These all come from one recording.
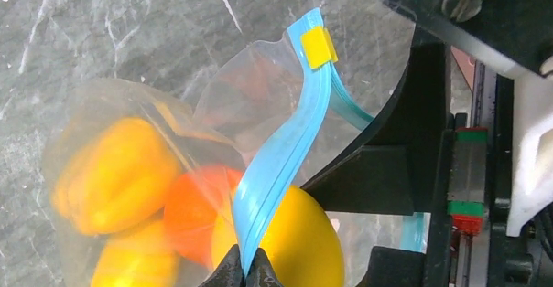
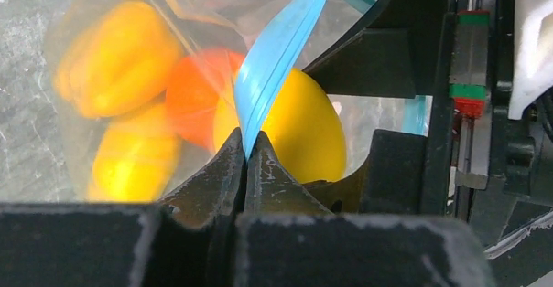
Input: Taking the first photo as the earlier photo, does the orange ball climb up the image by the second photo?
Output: Yes
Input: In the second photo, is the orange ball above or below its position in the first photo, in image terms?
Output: Above
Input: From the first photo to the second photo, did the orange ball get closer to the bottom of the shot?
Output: No
